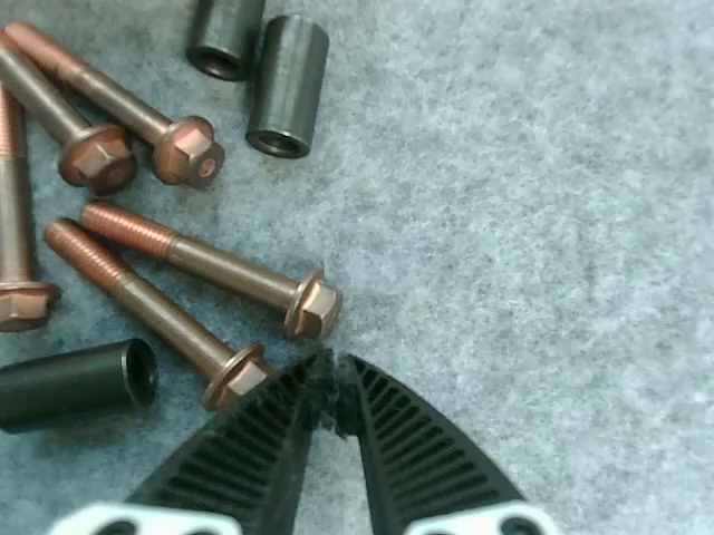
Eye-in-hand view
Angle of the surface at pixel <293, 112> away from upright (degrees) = 72
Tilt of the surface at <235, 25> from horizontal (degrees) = 18
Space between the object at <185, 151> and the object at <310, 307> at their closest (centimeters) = 1
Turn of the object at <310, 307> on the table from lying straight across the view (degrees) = 29
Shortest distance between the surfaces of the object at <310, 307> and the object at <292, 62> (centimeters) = 3
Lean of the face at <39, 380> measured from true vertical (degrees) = 78
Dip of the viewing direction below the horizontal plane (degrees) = 82
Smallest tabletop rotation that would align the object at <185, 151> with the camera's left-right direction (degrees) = 42
